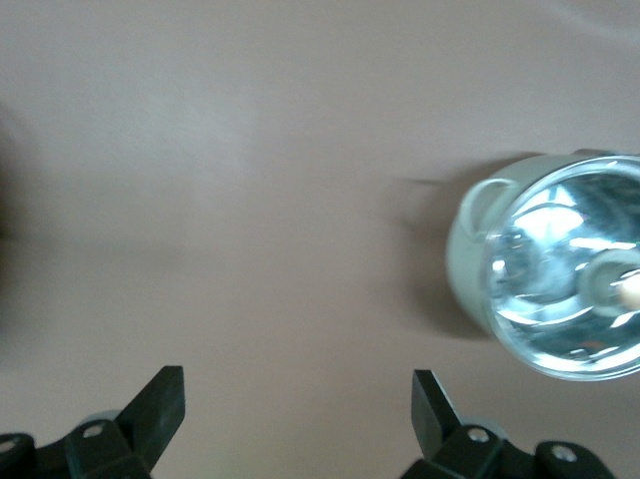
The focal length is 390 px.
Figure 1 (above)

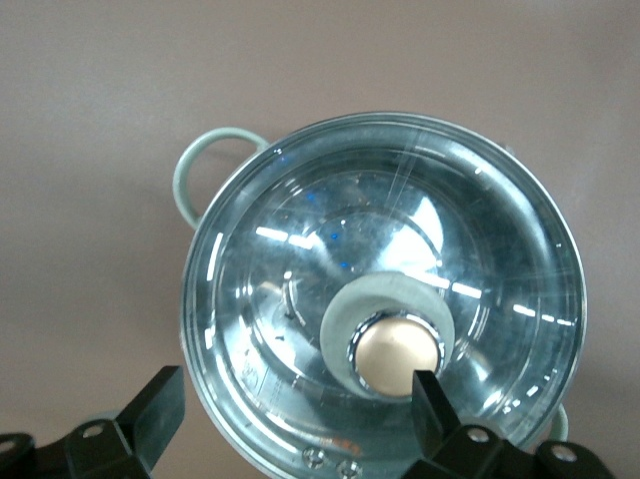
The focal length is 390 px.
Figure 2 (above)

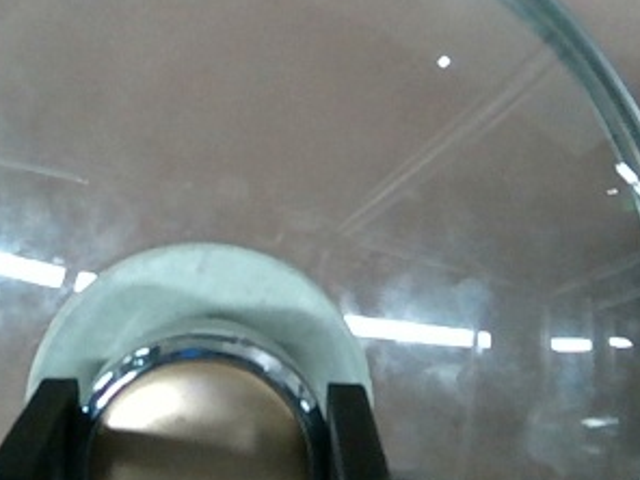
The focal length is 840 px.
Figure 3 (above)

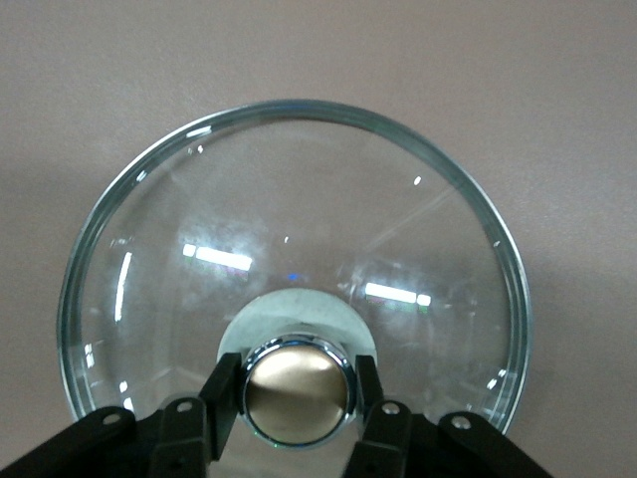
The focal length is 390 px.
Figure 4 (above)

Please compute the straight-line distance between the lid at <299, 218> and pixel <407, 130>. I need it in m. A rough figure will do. 0.07 m
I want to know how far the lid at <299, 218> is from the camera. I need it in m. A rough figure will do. 0.20 m
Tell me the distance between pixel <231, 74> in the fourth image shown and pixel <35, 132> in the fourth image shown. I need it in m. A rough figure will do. 0.11 m
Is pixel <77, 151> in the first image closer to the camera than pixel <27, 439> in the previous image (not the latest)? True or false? false
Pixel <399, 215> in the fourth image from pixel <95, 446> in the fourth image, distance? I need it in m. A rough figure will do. 0.16 m
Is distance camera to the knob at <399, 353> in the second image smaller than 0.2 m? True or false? true
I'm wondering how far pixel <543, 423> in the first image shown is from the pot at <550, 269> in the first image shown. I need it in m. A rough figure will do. 0.26 m
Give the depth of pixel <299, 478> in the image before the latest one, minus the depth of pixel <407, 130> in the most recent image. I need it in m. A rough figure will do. -0.05 m
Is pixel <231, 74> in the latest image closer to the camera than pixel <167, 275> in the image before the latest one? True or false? false
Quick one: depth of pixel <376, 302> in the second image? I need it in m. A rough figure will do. 0.19 m
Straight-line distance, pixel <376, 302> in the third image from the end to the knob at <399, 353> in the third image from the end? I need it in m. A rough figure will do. 0.03 m
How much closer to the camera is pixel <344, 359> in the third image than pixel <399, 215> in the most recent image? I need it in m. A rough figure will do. 0.03 m
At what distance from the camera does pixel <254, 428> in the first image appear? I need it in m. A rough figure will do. 0.59 m
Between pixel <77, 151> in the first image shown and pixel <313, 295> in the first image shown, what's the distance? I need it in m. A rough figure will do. 0.38 m
